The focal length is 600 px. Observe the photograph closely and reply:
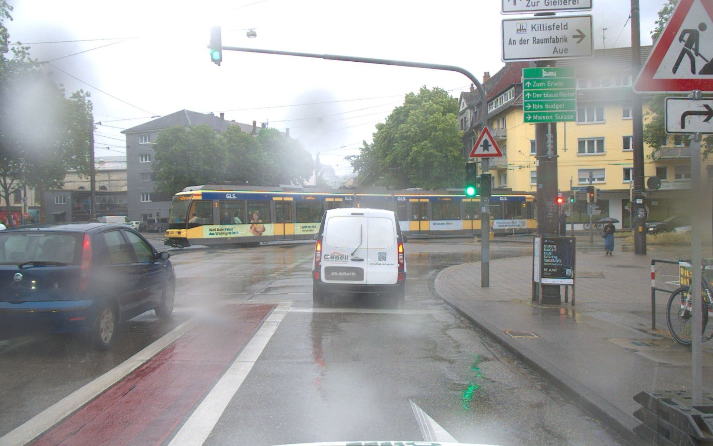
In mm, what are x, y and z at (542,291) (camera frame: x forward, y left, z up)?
(11587, -3478, -1328)

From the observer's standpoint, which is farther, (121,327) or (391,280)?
(391,280)

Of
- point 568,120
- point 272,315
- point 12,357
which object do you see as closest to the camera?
point 12,357

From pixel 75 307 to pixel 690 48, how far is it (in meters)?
6.34

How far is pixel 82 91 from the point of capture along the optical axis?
76044 mm

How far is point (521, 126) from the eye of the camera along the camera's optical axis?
38.5 feet

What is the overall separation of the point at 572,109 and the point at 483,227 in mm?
33144

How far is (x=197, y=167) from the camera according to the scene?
251 feet

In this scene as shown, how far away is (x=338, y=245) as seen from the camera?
10.7 meters

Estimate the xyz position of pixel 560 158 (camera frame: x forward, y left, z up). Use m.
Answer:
(11.64, -3.84, 1.13)

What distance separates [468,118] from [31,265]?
824 cm

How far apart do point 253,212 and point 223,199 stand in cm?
201

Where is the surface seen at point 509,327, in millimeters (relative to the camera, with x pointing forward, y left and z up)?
(8328, -2049, -1436)

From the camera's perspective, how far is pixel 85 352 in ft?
22.0

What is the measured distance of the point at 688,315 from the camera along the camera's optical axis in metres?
7.52

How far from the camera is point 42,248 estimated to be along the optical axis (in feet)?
22.1

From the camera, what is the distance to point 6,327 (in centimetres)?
645

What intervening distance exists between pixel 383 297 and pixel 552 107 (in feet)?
15.6

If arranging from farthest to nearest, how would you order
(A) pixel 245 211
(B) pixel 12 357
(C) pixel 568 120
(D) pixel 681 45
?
(A) pixel 245 211 > (C) pixel 568 120 > (B) pixel 12 357 > (D) pixel 681 45

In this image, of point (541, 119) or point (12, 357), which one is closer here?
point (12, 357)

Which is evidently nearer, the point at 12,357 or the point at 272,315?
the point at 12,357

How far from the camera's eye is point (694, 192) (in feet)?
176

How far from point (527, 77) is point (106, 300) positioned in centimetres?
842
